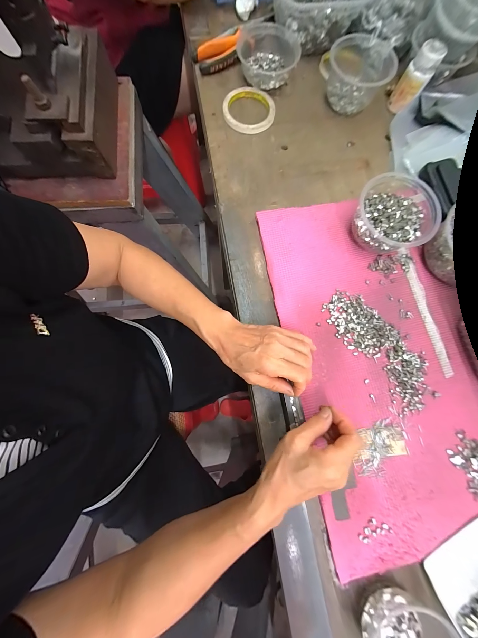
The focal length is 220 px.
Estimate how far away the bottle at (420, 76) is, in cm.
39.3
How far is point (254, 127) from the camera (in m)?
0.41
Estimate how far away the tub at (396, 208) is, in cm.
34.5
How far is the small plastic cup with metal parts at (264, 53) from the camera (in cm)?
42.8
